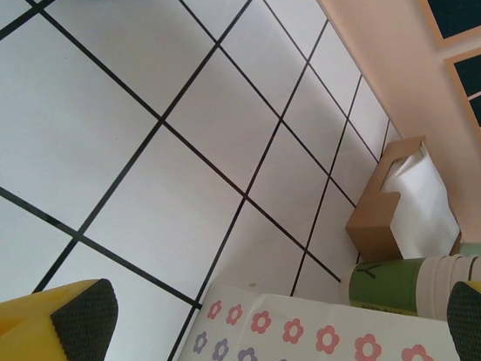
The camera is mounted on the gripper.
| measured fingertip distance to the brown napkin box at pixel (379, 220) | 33.6 cm |
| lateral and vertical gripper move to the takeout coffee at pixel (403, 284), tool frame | 12.4 cm right, 18.4 cm down |
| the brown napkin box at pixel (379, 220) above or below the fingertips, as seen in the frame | above |
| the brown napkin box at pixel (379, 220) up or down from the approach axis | down |
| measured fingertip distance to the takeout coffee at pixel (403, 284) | 29.2 cm |
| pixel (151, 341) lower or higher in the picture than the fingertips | lower |
